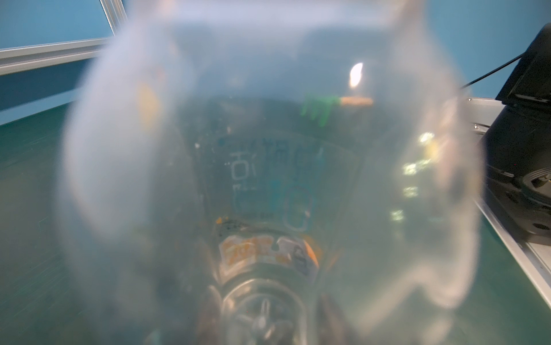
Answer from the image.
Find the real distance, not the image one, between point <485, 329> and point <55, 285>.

That's roughly 277mm.

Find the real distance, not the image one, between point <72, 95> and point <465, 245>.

That's roughly 665mm.

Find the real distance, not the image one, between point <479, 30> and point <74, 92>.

That's roughly 824mm.

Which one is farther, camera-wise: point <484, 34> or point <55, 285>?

Point <484, 34>, by depth.

